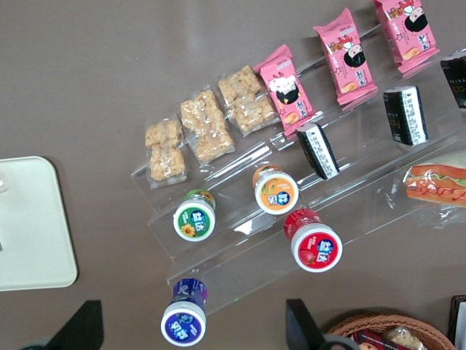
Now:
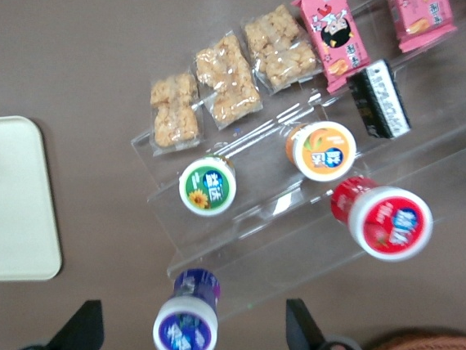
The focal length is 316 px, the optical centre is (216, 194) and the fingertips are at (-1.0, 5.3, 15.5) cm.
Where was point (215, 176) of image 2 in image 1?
[199, 214]
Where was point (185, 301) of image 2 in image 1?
[182, 305]
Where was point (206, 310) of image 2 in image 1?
[197, 310]
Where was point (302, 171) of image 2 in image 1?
[261, 207]
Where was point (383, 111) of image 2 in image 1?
[319, 161]
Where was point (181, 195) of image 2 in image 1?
[175, 227]
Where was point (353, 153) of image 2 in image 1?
[297, 193]
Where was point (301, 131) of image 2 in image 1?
[260, 178]
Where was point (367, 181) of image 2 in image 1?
[307, 213]
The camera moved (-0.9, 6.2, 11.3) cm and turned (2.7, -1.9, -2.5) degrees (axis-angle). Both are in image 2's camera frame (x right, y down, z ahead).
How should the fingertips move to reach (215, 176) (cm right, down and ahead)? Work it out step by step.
Match in image 1: (199, 214)
Lens distortion: small
With the camera's turn undone = (199, 214) rotated by (-2.7, 1.9, 2.5) degrees = (208, 228)
Parallax in y = 228 − 176 = 52 px
Pixels from centre = 228 − 194 = 34 px
Depth = (focal length × move down − pixels from centre × move ahead) / parallax = (316 × 6.2 − 34 × 11.3) / 52 = (1959.2 − 384.2) / 52 = 1575 / 52 = 30.3 cm
Right of the camera = (x − centre x) × depth / focal length = (215 − 216) × 30.3 / 316 = -0.1 cm
Down from the camera = (y − centre y) × depth / focal length = (176 − 194) × 30.3 / 316 = -1.7 cm
Offset = (right, down, depth) − fingertips = (-0.1, -1.7, 30.3) − (-1.0, 5.3, 15.5) = (0.9, -7.0, 14.8) cm
Would the fingertips close on that exact spot? no
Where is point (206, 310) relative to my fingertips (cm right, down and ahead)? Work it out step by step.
Match in image 1: (197, 310)
Lens distortion: small, but the parallax is too slight for a reliable depth
Estimated depth ≈ 26.6 cm
Right of the camera = (x − centre x) × depth / focal length = (206 − 216) × 26.6 / 316 = -0.8 cm
Down from the camera = (y − centre y) × depth / focal length = (310 − 194) × 26.6 / 316 = 9.8 cm
Offset = (right, down, depth) − fingertips = (-0.8, 9.8, 26.6) − (-1.0, 5.3, 15.5) = (0.2, 4.5, 11.1) cm
Would the fingertips close on that exact spot? no
